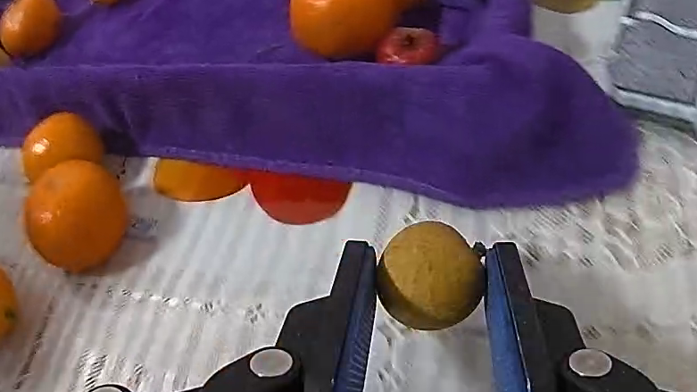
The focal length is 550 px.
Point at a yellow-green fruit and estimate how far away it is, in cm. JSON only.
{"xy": [431, 274], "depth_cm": 11.1}
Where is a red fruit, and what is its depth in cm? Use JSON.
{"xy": [407, 45], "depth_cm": 20.0}
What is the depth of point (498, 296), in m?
0.102
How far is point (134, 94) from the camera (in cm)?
18.4
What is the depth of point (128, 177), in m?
0.195
